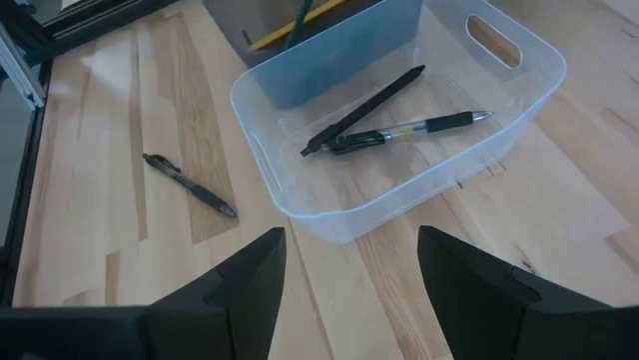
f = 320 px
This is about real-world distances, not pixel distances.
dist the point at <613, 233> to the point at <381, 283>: 6.2 inches
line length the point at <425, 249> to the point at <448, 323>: 0.8 inches
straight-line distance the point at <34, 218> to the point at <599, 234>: 20.1 inches
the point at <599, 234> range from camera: 8.5 inches
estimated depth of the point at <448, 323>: 3.4 inches
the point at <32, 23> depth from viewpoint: 17.9 inches
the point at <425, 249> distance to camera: 3.9 inches
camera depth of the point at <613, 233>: 8.5 inches
